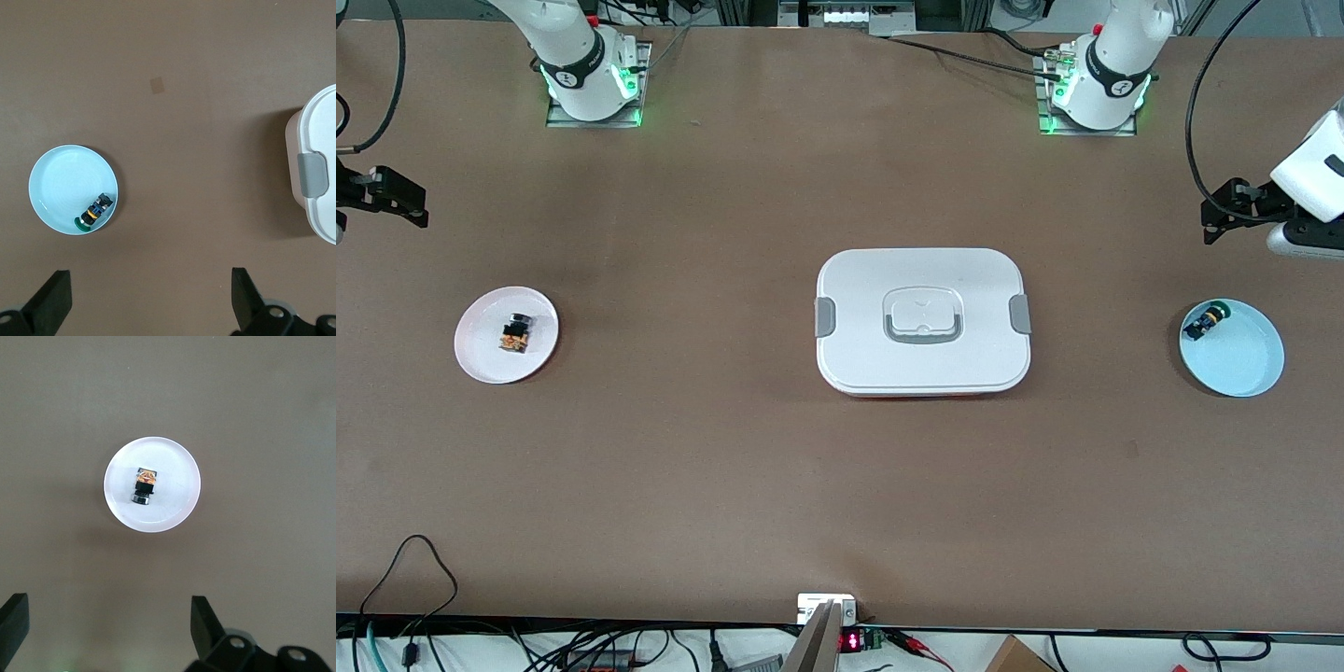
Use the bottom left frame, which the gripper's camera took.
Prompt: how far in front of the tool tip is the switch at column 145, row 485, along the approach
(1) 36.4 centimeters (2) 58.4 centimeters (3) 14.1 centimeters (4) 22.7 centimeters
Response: (1) 36.4 centimeters

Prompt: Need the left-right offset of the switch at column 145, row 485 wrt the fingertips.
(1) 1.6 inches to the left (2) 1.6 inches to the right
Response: (2) 1.6 inches to the right

